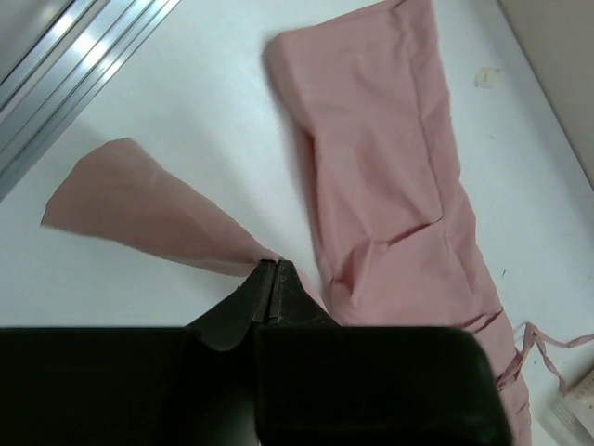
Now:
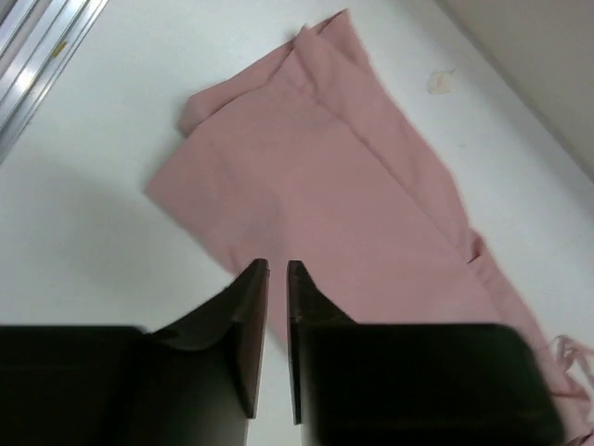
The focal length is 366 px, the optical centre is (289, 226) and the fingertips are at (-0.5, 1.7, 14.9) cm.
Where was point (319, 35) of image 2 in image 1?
[397, 7]
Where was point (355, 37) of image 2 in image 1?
[431, 11]
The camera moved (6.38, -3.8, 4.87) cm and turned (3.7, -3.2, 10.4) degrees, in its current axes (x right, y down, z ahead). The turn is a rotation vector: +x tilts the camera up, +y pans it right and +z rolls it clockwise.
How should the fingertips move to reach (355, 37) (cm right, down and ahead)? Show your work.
Same point in image 1: (431, 11)
Lens distortion: small
Without the rotation = (431, 11) rotated by (-3.7, 3.2, -10.4) degrees = (410, 15)
Disparity in x = 410 - 355 = 55 px
Pixels from centre = 410 - 289 = 121 px
Depth = (focal length * move right - pixels from centre * move ahead) / disparity = (366 * 6.38 - 121 * 4.87) / 55 = (2335.08 - 589.27) / 55 = 1745.81 / 55 = 31.7 cm
Right of the camera ~ 5.8 cm
Down from the camera ~ -16.5 cm
From the fingertips = (right, down, depth) - fingertips = (5.8, -16.5, 31.7) - (-0.5, 1.7, 14.9) = (6.3, -18.2, 16.8) cm
Between the fingers? no
